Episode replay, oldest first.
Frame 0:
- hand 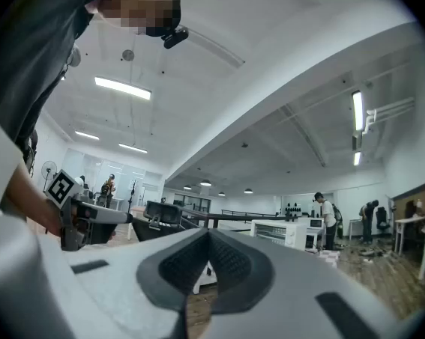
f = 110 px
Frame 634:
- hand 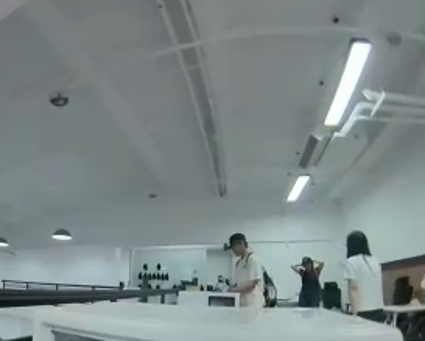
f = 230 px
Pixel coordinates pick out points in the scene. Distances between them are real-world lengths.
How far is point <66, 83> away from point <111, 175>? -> Estimated: 2.65 m.
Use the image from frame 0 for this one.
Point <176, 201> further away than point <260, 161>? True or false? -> True.
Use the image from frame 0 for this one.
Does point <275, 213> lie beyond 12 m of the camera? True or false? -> False.
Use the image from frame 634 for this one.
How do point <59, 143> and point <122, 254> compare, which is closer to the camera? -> The nearer one is point <59, 143>.
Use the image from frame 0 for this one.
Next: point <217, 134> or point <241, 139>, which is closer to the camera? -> Point <217, 134>.
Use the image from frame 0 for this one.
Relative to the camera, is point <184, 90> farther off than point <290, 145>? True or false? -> False.
